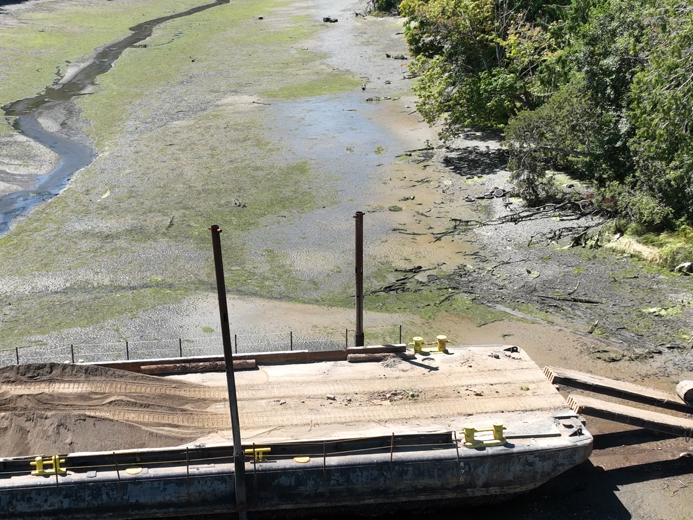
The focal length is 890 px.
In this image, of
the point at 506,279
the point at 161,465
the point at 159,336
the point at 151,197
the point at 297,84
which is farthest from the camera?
the point at 297,84

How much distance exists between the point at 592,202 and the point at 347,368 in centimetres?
1738

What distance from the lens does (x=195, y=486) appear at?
57.1 feet

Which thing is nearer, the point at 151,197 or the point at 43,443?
the point at 43,443

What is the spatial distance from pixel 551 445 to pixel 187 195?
896 inches

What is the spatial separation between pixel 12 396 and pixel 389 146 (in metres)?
29.1

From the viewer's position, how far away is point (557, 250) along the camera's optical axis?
107ft

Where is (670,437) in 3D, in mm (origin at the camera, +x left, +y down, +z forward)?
(-7420, 4172, 21641)

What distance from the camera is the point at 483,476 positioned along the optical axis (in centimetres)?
1854

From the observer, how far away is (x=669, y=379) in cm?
2410

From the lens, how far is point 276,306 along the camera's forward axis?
27.8 m

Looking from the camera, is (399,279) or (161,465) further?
(399,279)

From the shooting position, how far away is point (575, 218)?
34.9m

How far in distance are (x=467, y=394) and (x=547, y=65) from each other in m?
24.6

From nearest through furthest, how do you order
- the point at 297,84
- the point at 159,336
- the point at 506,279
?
the point at 159,336 → the point at 506,279 → the point at 297,84

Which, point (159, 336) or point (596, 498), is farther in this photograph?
point (159, 336)

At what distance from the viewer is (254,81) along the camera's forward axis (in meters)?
58.7

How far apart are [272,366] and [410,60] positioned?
4599 cm

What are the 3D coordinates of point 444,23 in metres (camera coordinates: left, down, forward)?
(-4.51, -11.31, 44.77)

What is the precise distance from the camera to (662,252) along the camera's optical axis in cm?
3122

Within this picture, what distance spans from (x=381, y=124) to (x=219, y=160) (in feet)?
34.8

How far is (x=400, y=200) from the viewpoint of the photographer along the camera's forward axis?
37.7 metres

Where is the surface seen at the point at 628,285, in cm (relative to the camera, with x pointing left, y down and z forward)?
(-882, 87, 2972)
